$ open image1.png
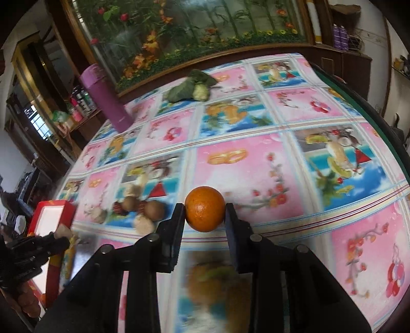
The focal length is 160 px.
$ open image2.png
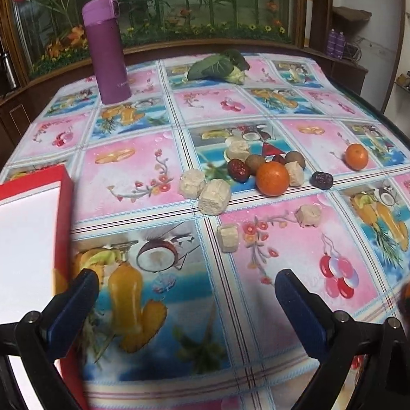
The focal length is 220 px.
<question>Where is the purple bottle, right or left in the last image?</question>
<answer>left</answer>
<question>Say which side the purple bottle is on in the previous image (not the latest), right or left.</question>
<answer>left</answer>
